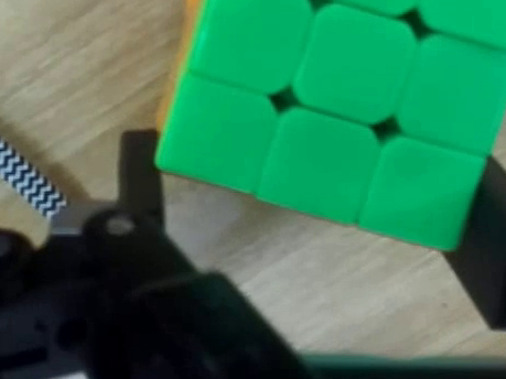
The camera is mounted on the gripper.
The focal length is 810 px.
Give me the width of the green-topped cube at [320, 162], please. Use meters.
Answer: 0.019
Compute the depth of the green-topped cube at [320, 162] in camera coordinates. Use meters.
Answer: 0.146
